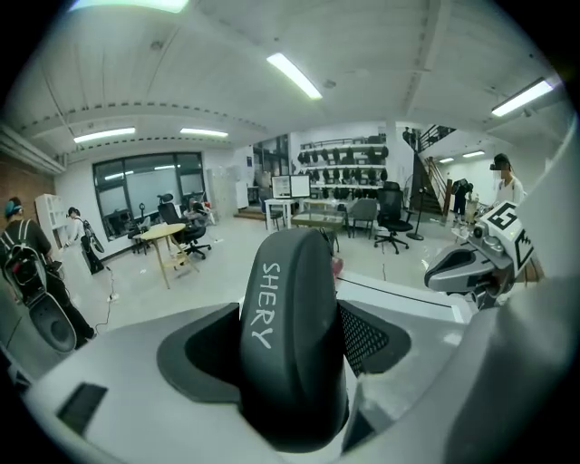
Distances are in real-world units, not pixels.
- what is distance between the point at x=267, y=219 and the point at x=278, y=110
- ~2.65 m
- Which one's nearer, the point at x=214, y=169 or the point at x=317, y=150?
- the point at x=317, y=150
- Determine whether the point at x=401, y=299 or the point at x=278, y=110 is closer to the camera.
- the point at x=401, y=299
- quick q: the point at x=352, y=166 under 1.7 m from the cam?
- no
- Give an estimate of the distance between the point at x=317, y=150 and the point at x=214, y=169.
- ~3.51 m
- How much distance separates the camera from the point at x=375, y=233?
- ~2.72 m
